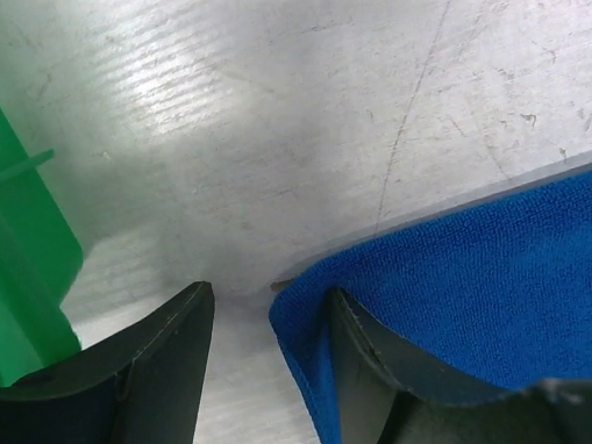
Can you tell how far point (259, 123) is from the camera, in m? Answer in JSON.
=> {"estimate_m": 0.135}
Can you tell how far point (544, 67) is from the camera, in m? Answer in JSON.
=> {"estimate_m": 0.137}
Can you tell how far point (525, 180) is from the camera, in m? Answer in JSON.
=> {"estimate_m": 0.148}
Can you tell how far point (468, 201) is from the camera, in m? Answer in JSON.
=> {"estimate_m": 0.149}
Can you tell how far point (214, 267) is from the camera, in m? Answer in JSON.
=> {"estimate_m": 0.148}
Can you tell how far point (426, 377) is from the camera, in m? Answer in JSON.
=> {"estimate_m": 0.076}
